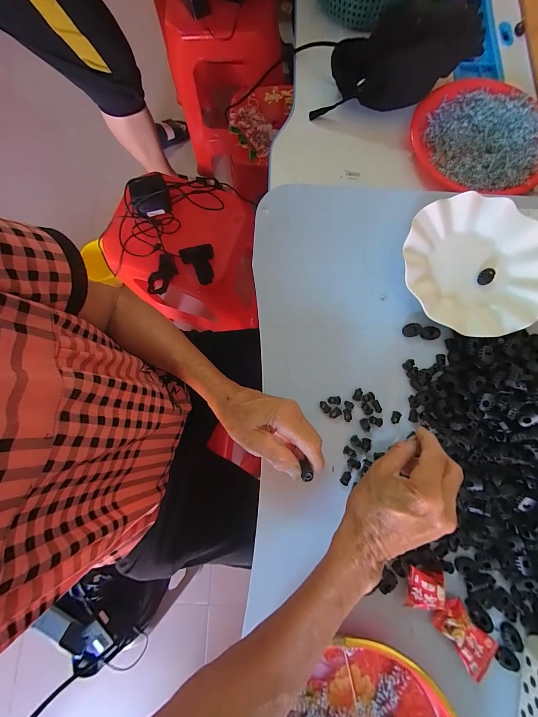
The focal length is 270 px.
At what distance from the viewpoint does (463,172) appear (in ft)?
1.284

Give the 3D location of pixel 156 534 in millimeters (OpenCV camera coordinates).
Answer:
(-168, 262, 459)

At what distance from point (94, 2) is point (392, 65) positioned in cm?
78.0

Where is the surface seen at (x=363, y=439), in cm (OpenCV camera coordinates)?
(11.7, 9.3, 33.2)

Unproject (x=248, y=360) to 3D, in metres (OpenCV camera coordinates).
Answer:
(-0.036, -0.005, 0.531)

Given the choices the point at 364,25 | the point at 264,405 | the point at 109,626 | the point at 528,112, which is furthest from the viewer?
the point at 109,626

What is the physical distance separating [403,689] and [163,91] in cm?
211.2

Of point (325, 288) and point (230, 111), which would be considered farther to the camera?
point (230, 111)

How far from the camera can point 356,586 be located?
0.789 feet

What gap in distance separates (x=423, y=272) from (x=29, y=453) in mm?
424

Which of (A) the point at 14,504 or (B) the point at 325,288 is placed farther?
(B) the point at 325,288

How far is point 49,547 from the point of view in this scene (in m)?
0.236

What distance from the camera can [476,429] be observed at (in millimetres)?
307

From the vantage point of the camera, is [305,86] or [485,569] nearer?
[485,569]

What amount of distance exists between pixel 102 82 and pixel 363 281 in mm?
879

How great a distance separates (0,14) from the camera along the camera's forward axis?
503 mm

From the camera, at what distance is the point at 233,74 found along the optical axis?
3.561 ft

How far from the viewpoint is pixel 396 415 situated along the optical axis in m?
0.329

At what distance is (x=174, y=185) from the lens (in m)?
0.600

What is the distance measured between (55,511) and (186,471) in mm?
278

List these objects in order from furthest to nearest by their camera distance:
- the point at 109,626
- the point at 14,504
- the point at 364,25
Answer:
the point at 109,626 → the point at 364,25 → the point at 14,504

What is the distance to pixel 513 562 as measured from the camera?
30.2 centimetres

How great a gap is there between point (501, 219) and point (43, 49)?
0.996 meters
